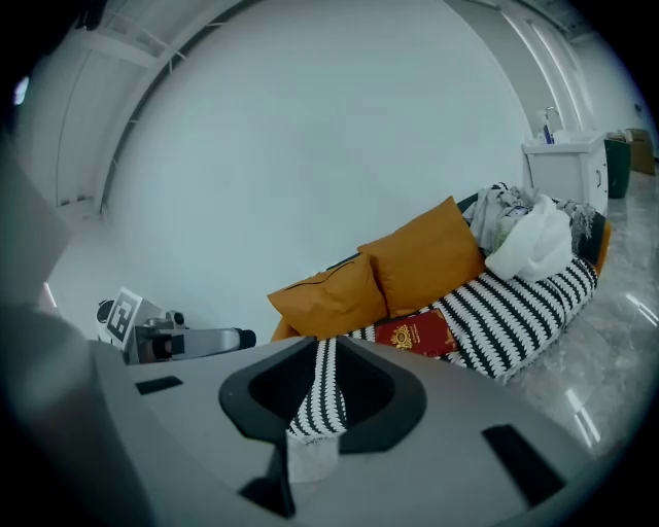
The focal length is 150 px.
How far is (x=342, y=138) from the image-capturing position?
60.7cm

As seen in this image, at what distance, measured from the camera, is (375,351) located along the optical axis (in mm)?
82

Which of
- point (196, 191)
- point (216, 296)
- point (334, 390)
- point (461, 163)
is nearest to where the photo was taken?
point (334, 390)

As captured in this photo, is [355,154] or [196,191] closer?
[355,154]

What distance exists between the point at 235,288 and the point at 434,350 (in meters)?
1.104

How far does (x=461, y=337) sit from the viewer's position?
0.395 metres

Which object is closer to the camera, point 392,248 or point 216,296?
point 392,248

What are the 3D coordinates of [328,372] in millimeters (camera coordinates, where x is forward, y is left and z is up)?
(591, 8, -482)

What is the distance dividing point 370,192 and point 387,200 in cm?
9.2

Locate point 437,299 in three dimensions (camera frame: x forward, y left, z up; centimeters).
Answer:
(60.5, -47.4, -16.9)

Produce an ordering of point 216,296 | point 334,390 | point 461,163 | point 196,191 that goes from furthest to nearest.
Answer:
point 216,296 > point 196,191 > point 461,163 > point 334,390

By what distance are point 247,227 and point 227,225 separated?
5.49 inches

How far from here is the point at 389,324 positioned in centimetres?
57.8

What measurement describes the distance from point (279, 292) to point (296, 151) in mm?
683

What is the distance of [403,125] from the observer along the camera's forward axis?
560 millimetres

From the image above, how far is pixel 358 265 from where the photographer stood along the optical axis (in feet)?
2.022

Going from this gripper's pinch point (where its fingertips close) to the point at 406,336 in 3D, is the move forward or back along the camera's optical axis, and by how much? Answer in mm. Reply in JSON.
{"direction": "forward", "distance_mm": 390}

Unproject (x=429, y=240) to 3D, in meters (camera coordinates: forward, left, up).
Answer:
(0.600, -0.426, 0.090)

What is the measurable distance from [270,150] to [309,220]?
0.404m

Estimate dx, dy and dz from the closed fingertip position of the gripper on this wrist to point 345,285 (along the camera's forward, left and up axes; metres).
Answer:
(0.514, -0.066, -0.045)

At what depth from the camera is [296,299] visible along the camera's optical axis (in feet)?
2.265

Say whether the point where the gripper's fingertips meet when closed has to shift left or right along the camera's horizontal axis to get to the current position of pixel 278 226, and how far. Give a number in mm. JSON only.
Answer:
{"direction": "left", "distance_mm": 264}

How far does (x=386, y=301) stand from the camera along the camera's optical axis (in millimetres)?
683

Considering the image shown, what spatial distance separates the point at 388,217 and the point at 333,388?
79.8 centimetres

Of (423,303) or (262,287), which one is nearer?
(423,303)

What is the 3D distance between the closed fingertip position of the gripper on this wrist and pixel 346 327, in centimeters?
64.8

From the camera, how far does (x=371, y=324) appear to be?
27.58 inches
